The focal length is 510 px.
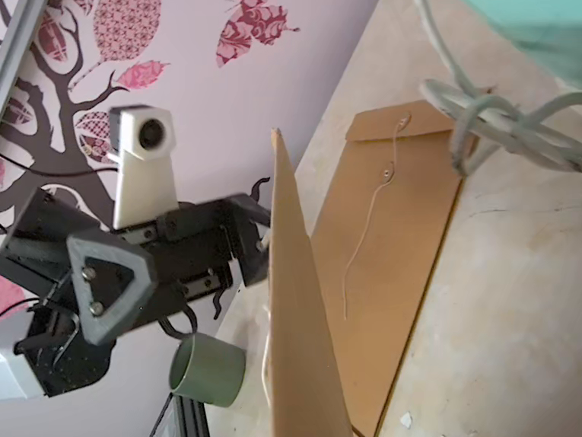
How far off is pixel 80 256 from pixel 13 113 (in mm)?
544

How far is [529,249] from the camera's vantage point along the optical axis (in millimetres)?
380

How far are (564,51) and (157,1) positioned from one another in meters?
0.63

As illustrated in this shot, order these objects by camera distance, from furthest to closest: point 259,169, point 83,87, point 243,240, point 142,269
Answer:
point 259,169 → point 83,87 → point 243,240 → point 142,269

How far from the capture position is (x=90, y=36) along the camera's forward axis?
739mm

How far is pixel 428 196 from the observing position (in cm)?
49.9

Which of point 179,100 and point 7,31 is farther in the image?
point 179,100

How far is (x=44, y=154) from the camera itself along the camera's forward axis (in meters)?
0.77

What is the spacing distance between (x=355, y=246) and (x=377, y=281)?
0.07 m

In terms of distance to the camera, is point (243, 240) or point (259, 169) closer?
point (243, 240)

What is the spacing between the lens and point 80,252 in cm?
30.7

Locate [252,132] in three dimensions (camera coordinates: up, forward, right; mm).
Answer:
(139, 855, -66)

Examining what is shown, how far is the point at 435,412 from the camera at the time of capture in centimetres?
40.1

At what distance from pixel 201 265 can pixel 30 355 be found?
0.17m

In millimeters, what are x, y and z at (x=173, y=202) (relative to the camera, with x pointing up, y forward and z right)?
(12, 381, -89)

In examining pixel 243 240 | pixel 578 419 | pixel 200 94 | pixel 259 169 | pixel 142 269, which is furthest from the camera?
pixel 259 169

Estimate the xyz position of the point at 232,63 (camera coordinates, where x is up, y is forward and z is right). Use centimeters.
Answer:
(23.6, 81.1, -9.6)

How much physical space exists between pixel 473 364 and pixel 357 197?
0.27m

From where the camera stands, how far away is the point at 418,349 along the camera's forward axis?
0.44 meters

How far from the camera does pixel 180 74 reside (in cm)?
79.3

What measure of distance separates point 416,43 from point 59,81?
1.691 feet

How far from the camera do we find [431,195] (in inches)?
19.43
